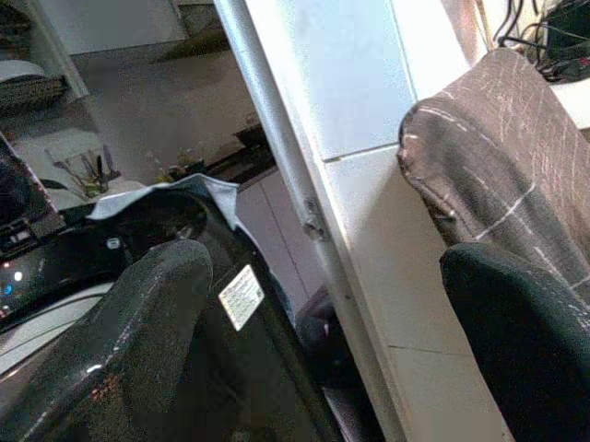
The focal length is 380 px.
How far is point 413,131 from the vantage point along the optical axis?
23.6 cm

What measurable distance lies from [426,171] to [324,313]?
611 millimetres

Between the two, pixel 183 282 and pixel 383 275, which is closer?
pixel 183 282

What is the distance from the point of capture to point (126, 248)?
0.516 meters

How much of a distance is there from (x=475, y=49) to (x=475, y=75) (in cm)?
19.7

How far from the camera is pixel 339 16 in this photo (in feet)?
1.139

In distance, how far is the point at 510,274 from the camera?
2.88 inches

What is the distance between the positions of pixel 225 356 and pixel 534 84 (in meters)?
0.461

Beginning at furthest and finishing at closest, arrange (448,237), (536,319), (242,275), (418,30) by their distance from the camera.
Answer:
1. (242,275)
2. (418,30)
3. (448,237)
4. (536,319)

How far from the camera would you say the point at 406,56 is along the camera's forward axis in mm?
336

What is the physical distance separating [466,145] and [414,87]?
0.140m

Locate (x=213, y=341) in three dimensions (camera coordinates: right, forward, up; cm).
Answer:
(-8.0, 35.7, -11.6)

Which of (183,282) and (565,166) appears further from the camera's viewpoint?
(565,166)

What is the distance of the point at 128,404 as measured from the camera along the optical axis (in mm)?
62

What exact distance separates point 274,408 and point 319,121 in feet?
1.051

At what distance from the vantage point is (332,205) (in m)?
0.439

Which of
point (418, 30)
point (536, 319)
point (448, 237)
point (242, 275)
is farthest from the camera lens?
point (242, 275)

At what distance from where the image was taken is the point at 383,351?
20.20 inches

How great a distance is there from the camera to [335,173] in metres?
0.425

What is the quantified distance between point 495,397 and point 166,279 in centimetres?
7.2

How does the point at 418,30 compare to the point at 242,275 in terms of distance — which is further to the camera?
the point at 242,275

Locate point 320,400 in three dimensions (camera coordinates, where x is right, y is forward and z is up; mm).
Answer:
(31, 500, -242)

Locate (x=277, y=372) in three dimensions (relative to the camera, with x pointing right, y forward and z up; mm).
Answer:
(-23, 430, -176)
